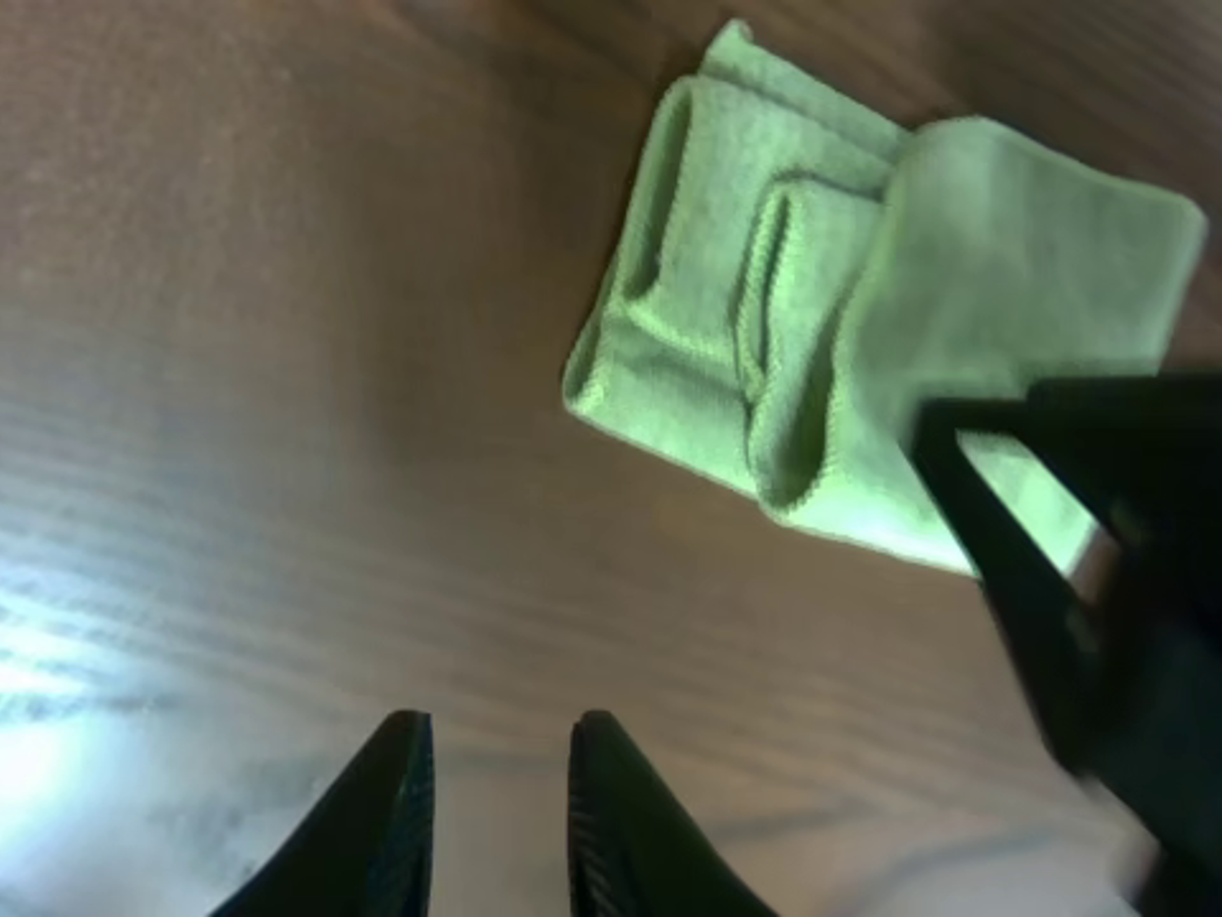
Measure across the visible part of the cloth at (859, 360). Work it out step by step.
Actual size ≈ 12.6 cm
Edges: (796, 525), (953, 121)
Apparent size = √((953 - 796)² + (525 - 121)²) = 433 px
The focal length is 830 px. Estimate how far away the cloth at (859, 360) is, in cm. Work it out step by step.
Depth = focal length · actual size / apparent size = 830 · 12.6 / 433 = 24.2 cm
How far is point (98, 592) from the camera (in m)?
0.206
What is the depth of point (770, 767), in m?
0.265
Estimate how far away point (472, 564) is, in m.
0.231
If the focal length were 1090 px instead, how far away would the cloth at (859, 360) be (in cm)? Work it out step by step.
Depth = focal length · actual size / apparent size = 1090 · 12.6 / 433 = 31.7 cm
